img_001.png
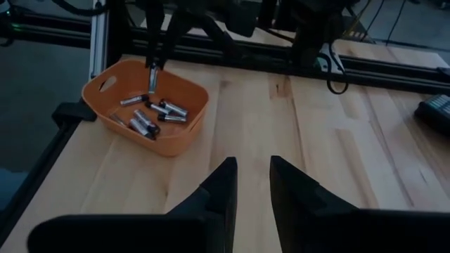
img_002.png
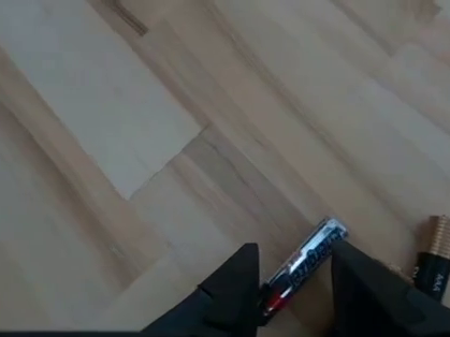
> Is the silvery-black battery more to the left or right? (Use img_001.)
left
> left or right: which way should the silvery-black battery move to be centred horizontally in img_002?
left
